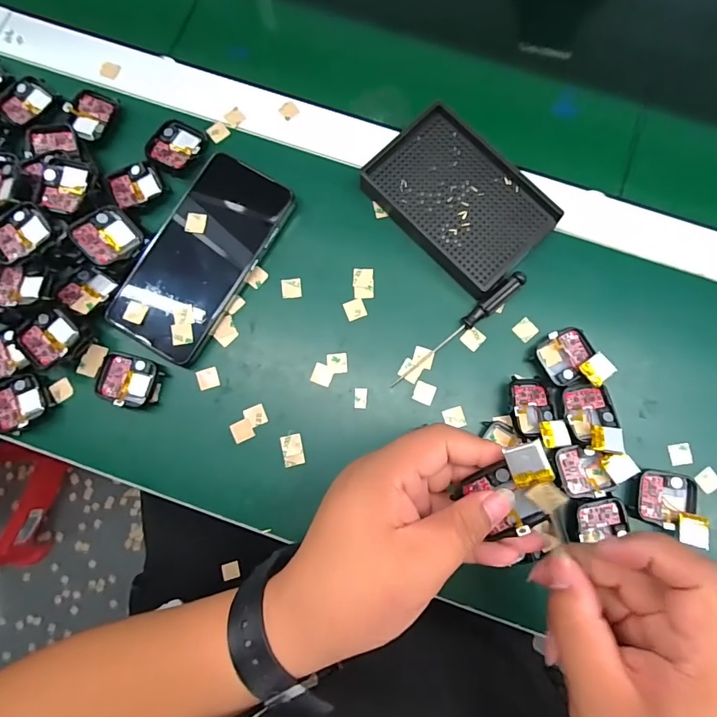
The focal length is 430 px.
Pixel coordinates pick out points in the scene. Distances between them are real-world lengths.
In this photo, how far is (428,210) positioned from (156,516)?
1.351ft

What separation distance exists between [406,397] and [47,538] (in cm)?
107.2

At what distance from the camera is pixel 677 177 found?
0.35 m

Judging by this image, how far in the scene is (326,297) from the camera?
1.154 ft

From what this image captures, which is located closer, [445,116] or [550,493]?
[550,493]

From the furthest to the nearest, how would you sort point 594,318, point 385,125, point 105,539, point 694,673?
1. point 105,539
2. point 385,125
3. point 594,318
4. point 694,673

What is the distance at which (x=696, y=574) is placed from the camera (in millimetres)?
165

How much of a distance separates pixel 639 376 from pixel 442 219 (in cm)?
19.6

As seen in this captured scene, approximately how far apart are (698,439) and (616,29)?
31.10 inches

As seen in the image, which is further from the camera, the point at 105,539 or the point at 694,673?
the point at 105,539

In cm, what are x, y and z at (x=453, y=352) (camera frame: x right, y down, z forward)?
(7.6, -0.5, 33.6)

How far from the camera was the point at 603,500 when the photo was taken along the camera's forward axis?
0.985 feet

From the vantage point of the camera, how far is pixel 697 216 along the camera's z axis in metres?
0.34

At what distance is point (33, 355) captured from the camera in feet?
1.12

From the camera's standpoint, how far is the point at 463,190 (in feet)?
1.12

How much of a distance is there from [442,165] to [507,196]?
0.06 m

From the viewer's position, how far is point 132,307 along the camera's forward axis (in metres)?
0.35

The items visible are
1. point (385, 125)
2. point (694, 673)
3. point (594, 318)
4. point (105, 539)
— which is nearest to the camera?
point (694, 673)

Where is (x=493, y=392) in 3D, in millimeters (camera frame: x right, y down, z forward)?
(107, 26, 330)

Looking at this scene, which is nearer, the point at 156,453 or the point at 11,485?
the point at 156,453

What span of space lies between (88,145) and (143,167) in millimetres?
50

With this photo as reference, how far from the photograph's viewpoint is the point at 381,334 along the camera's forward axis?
345 millimetres

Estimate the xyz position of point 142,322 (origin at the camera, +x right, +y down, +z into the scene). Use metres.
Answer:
(-0.163, -0.027, 0.348)
